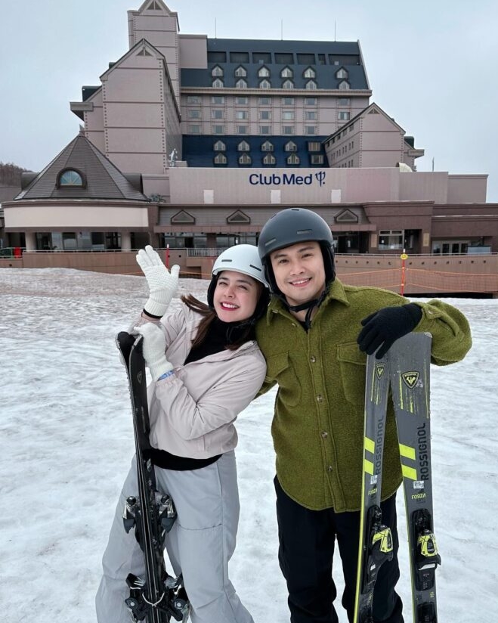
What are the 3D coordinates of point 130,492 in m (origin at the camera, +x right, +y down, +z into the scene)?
(-0.61, 0.93, 2.32)

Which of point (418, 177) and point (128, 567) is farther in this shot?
point (418, 177)

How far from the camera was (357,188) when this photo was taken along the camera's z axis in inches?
1378

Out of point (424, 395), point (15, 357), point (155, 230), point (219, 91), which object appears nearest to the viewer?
point (424, 395)

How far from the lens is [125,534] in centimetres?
231

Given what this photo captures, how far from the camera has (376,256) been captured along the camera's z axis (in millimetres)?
25440

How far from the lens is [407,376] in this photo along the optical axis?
2.02 m

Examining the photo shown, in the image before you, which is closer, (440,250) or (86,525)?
(86,525)

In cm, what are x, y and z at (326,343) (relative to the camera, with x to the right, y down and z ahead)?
(37, 15, 214)

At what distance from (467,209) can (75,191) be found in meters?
28.8

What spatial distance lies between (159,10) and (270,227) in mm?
53570

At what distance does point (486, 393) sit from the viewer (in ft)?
21.8

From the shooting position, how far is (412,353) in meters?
2.02

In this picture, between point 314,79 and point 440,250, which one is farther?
point 314,79

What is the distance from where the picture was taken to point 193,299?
8.30 feet

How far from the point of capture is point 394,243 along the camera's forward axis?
3388 cm

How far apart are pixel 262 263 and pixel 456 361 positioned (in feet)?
3.49

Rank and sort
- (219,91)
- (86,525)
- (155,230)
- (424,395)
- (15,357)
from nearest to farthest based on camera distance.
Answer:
(424,395) < (86,525) < (15,357) < (155,230) < (219,91)

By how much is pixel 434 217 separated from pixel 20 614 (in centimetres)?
3537

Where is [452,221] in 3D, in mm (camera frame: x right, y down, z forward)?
(15316, -6727, 33291)

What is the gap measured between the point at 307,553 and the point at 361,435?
682 mm

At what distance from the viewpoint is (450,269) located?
24.7 m

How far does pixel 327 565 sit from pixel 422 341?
129 centimetres
